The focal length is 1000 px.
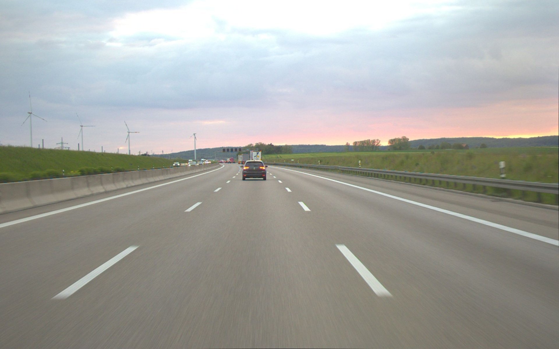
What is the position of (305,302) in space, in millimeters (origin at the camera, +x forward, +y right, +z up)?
(10295, 291, -1353)

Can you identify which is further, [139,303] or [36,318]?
[139,303]

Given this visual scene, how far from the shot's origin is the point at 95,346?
797 centimetres

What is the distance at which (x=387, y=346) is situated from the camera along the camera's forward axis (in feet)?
26.3

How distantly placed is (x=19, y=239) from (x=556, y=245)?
9.43m

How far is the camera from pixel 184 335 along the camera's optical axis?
8.40 m

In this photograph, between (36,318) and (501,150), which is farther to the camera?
(501,150)

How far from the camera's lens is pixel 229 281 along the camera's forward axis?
12.1 metres

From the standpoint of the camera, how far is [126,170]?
162ft

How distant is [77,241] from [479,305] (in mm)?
9428

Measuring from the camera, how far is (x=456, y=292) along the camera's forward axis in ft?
36.7

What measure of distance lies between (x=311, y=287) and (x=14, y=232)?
978cm

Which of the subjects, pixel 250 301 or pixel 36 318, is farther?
pixel 250 301

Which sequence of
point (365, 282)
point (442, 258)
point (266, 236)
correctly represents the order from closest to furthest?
point (365, 282) → point (442, 258) → point (266, 236)

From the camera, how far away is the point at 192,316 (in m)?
9.50

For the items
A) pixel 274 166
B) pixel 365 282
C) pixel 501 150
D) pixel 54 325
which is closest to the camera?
pixel 54 325

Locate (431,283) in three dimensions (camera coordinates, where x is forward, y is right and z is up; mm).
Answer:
(11861, 1832, -1327)

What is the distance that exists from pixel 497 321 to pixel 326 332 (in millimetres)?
1693

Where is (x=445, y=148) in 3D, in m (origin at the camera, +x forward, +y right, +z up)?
(69.48, 11.69, 1.59)

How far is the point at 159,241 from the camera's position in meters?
17.7

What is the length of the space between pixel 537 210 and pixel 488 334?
2002cm

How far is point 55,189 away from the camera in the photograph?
3291cm

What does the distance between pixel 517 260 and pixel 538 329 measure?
5842 millimetres
